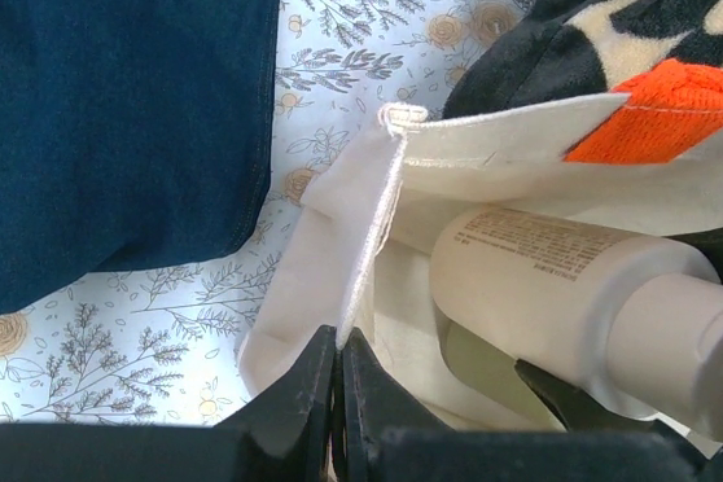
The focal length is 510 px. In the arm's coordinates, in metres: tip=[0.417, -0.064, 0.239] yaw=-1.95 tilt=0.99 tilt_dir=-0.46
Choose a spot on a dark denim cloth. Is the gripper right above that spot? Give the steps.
Dark denim cloth: pixel (101, 99)
Spot straight below the gripper: (299, 333)
Offset right in the picture ≈ -0.118 m
Offset up in the picture ≈ 0.133 m
Picture right, in the arm's axes = (cos(yaw), sin(yaw)) = (cos(-1.95), sin(-1.95)) = (-0.370, -0.929)
Picture up, in the arm's axes = (-sin(yaw), cos(yaw)) = (0.929, -0.370)
Move = offset right * picture right + offset up * picture up = -0.118 * (-0.370, -0.929) + 0.133 * (0.929, -0.370) = (0.167, 0.060) m
New position = tip + move = (0.417, -0.064) + (0.167, 0.060) = (0.584, -0.004) m
Distance to move = sqrt(0.167^2 + 0.060^2) = 0.177 m
Lined up (within 0.02 m)? 0.177 >= 0.02, so no
